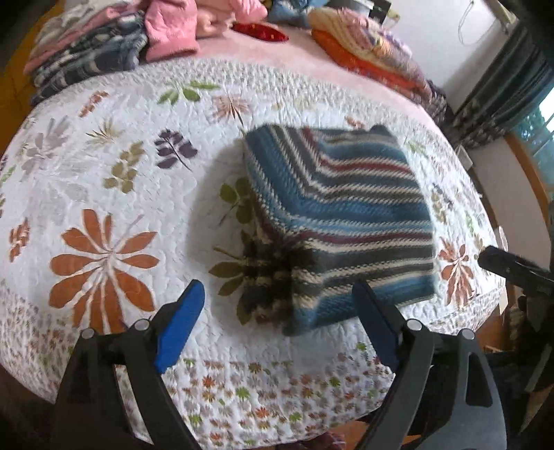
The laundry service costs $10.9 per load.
Estimate the distance between the camera and the quilted bed at (104, 173). (Unit: mm) No need to be exact. Answer in a sentence.
=> The depth at the quilted bed at (104, 173) is 221 mm.
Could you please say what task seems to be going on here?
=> Folding or handling laundry
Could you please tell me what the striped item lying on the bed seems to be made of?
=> It seems to be made of soft fabric.
Distance of the surface at (295, 60) from the lens? (Unit: mm) No need to be exact. Answer in a sentence.
=> The distance from the camera to the surface at (295, 60) is 550 mm.
Identify the one closer to the camera: the surface at (435, 296) or the surface at (384, 270). Answer in a sentence.
=> Weighing the surface at (435, 296) against the surface at (384, 270) for camera distance, the nearer is the surface at (384, 270).
depth check: the surface at (202, 192) beyond the surface at (335, 260)? Reply YES or NO.
=> YES.
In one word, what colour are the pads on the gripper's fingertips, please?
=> Blue
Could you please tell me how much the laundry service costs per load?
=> $10.9 per load
